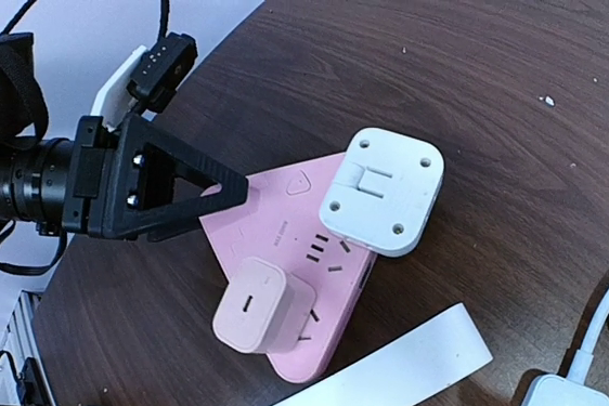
Would the white adapter at 381,195 go between two walls 4.7 inches apart? Write 1 for yes and 0 for no.
1
How far away does the white adapter at 381,195 sit from the point where this was shot?
7.2 inches
